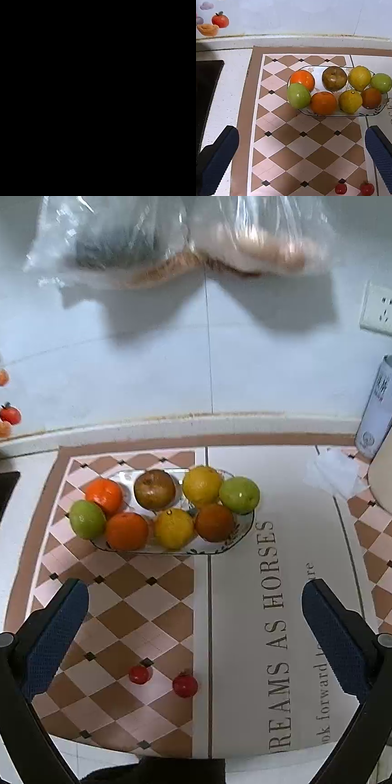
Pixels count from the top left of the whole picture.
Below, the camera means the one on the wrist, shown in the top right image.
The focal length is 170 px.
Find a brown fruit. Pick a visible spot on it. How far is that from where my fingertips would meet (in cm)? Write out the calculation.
Where the fingertips would meet: at (300, 123), depth ≈ 13.1 cm
Brown fruit: at (334, 78), depth ≈ 42.0 cm
Ahead = object depth - fingertip depth = 42.0 - 13.1 = 28.9 cm
Right of the fingertips ≈ 8.4 cm
Down from the fingertips ≈ -3.7 cm
Total distance = √(ahead² + right² + down²) = √(28.9² + 8.4² + (-3.7)²) = 30.3 cm
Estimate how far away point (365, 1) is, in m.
0.448
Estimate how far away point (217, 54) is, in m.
0.546
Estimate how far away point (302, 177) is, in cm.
32.7
